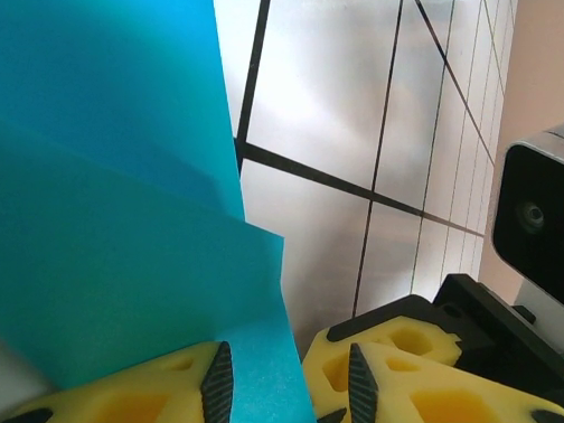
(1) What is the distance between the camera and the point at column 171, row 355, in centimetres? Reply in plain English.
Solution: Its depth is about 8 centimetres.
(2) What is the distance between the camera and the point at column 272, row 381, in centimetres? Reply in plain English.
Solution: Its depth is about 10 centimetres.
(3) What is the distance between the camera and the point at column 375, row 163, in centimetres? Reply in plain English.
Solution: Its depth is about 19 centimetres.
